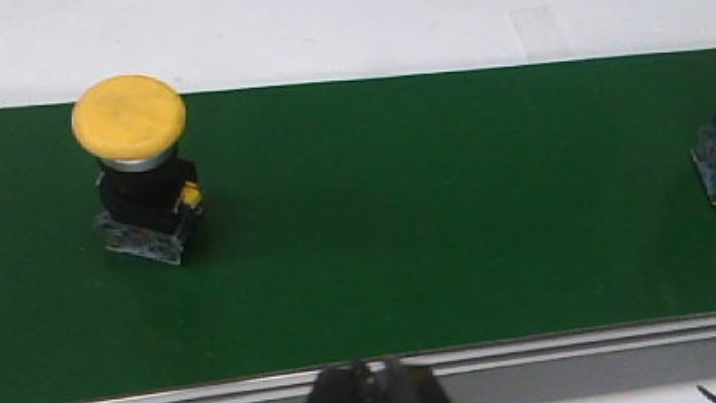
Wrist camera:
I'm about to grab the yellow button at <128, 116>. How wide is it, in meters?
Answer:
0.037 meters.
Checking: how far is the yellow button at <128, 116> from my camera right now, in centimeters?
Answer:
29.5 centimeters.
